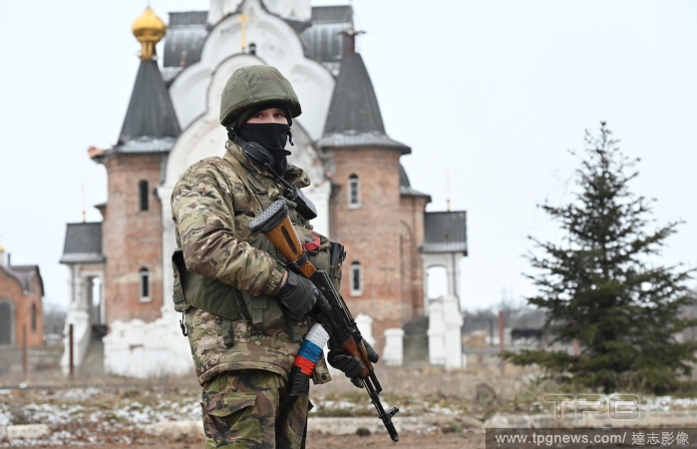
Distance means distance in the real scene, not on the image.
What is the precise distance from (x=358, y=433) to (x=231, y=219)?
690 cm

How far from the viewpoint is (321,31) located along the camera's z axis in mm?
39375

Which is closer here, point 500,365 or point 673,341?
point 673,341

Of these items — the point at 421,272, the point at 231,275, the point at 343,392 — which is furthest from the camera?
the point at 421,272

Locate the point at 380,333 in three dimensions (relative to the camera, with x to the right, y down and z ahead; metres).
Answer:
(1.08, 3.71, 34.03)

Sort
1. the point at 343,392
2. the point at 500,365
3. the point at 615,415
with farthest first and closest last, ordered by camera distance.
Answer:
the point at 500,365, the point at 343,392, the point at 615,415

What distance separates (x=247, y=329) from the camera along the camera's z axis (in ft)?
14.5

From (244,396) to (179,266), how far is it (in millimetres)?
676

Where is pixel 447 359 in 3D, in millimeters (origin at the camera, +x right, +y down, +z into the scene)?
(3403, 4657, 34531)

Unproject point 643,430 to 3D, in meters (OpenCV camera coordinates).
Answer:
(2.87, 2.01, 9.76)

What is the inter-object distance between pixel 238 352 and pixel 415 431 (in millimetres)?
7021

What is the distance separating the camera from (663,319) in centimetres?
1483

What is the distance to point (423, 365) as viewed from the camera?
34.1 m

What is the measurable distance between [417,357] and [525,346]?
9759 millimetres

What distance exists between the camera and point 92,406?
1341 cm

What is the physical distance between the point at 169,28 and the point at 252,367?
38149mm

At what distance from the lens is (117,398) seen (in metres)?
15.3

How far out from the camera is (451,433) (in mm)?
10891

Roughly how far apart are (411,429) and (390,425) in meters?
6.26

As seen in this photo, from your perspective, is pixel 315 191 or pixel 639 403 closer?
pixel 639 403

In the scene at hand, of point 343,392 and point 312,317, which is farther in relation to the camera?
point 343,392

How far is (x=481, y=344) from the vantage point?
46.7m

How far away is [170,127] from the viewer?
1426 inches
